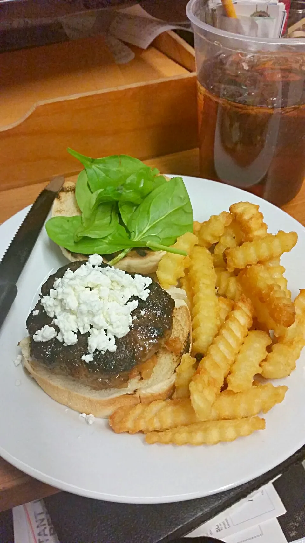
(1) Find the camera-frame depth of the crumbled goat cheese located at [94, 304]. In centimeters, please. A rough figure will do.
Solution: 32 cm from the camera.
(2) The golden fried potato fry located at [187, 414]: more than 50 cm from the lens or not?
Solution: no
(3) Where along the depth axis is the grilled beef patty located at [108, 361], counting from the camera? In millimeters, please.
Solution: Depth: 329 mm.
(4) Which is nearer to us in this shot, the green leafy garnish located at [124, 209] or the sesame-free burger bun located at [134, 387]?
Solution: I'd say the sesame-free burger bun.
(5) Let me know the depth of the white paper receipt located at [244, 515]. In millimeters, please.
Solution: It's roughly 394 mm from the lens.
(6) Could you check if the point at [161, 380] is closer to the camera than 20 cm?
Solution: no
